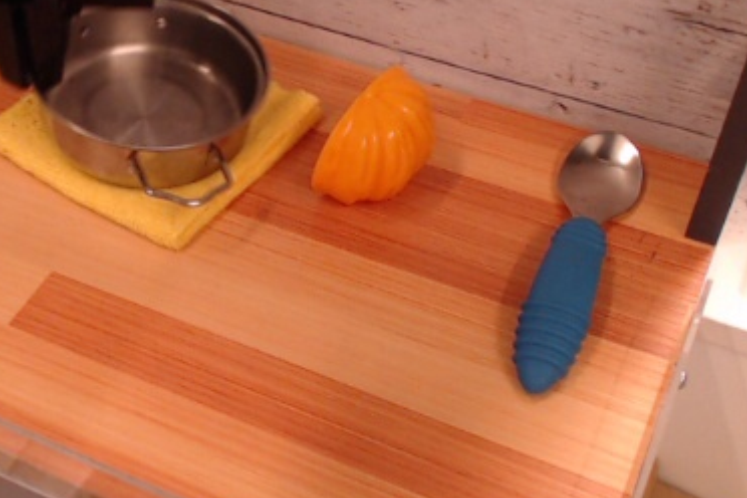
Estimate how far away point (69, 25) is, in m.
0.47
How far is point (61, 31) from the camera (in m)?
0.47
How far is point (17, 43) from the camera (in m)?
0.50
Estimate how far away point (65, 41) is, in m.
0.48
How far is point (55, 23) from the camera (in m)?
0.47
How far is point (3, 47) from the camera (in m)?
0.48
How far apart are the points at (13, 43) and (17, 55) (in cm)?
1.0
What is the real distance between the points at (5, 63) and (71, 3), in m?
0.04
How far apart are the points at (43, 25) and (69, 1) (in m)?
0.01
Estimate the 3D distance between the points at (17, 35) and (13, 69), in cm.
1.5
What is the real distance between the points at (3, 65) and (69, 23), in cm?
3.6
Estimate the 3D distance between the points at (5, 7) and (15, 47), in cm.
2.6
